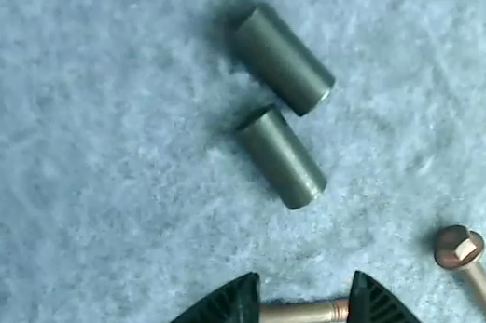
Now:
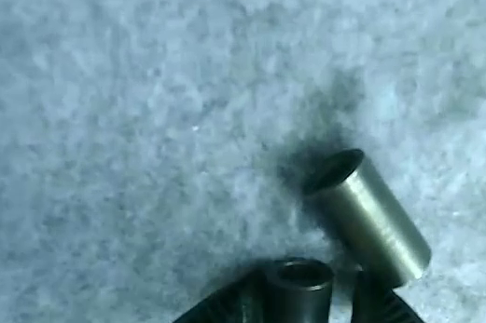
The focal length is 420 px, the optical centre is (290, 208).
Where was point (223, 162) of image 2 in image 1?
[160, 33]
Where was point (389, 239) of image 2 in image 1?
[296, 65]
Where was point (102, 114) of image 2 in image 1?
[61, 8]
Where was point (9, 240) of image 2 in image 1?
[11, 122]
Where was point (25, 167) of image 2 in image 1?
[13, 59]
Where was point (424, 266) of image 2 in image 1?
[330, 86]
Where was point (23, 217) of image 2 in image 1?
[18, 101]
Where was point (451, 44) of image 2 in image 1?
out of view
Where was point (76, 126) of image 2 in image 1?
[43, 20]
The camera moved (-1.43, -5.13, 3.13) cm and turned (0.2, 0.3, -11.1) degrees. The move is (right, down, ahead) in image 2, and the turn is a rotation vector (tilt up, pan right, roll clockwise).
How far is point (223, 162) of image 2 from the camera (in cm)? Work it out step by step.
Same point in image 1: (160, 33)
Lens distortion: small
Corrected for the turn = (160, 33) rotated by (-0.2, -0.3, 11.1) degrees = (194, 13)
Disparity in y = 13 − 162 = -149 px
Pixels from centre = 13 − 208 = -195 px
Depth = (focal length × move down − pixels from centre × move ahead) ÷ disparity = (420 × (-5.13) − (-195) × 3.13) ÷ (-149) = (-2154.6 − (-610.35)) ÷ (-149) = -1544.25 ÷ (-149) = 10.4 cm
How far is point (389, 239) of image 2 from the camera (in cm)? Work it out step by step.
Same point in image 1: (296, 65)
Lens distortion: small
Corrected for the turn = (296, 65) rotated by (-0.2, -0.3, 11.1) degrees = (321, 70)
Disparity in y = 70 − 239 = -169 px
Pixels from centre = 70 − 208 = -138 px
Depth = (focal length × move down − pixels from centre × move ahead) ÷ disparity = (420 × (-5.13) − (-138) × 3.13) ÷ (-169) = (-2154.6 − (-431.94)) ÷ (-169) = -1722.66 ÷ (-169) = 10.2 cm
